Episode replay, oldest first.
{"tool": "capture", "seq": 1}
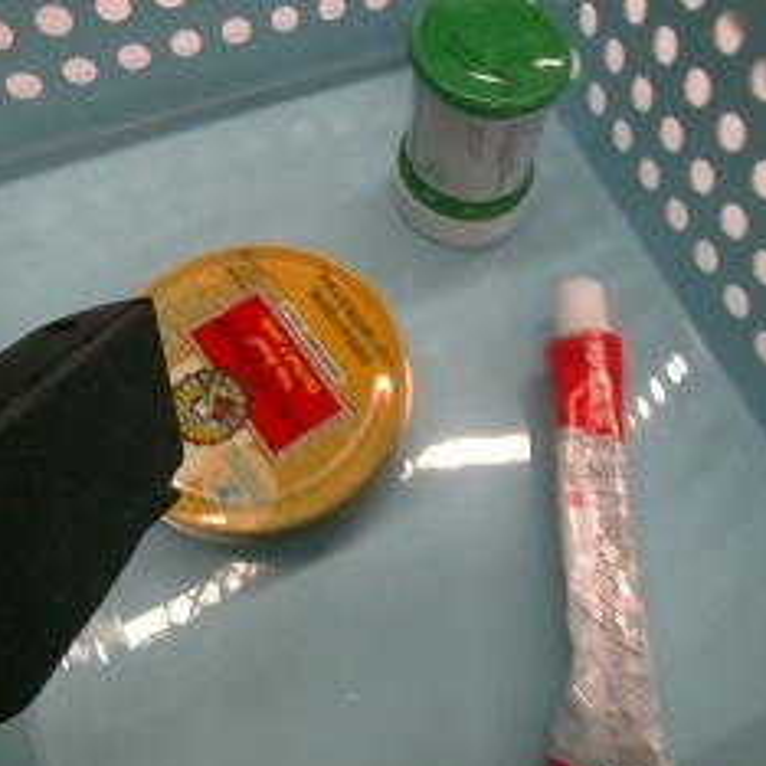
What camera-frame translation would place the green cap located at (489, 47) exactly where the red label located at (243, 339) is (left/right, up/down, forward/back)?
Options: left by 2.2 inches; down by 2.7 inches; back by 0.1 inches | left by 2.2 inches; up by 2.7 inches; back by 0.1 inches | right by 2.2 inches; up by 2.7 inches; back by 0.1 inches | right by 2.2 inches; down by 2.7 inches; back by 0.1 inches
left by 2.2 inches; down by 2.7 inches; back by 0.1 inches
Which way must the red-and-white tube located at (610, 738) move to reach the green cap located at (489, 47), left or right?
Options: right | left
left
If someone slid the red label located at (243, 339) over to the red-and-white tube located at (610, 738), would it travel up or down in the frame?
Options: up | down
down
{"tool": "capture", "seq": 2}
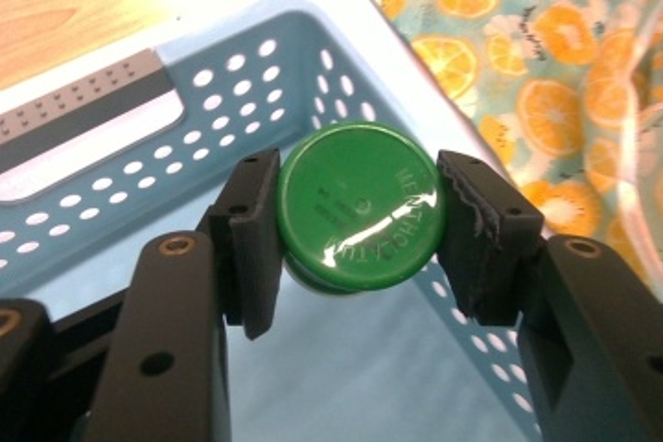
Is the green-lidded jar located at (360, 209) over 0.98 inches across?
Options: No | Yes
Yes
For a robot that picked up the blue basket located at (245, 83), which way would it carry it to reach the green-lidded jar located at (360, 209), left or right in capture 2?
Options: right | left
right
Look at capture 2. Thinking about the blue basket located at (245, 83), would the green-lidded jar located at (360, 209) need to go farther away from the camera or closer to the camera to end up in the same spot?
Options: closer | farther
farther
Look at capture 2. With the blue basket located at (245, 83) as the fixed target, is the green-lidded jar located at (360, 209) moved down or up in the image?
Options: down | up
up
